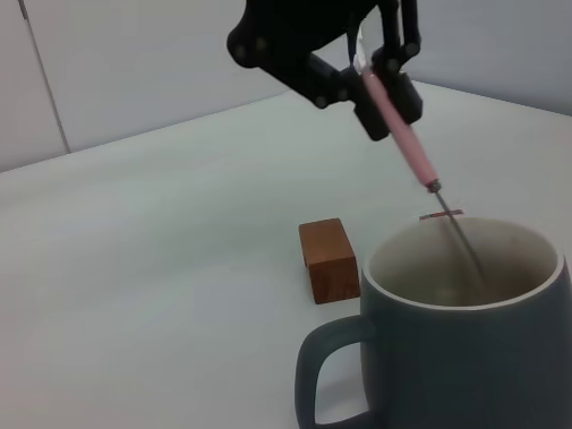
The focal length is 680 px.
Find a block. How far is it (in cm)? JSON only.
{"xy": [330, 260], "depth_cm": 41.5}
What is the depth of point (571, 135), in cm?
62.5
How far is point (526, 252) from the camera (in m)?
0.290
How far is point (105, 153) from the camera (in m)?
0.814
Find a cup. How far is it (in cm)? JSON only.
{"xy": [474, 380], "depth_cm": 26.1}
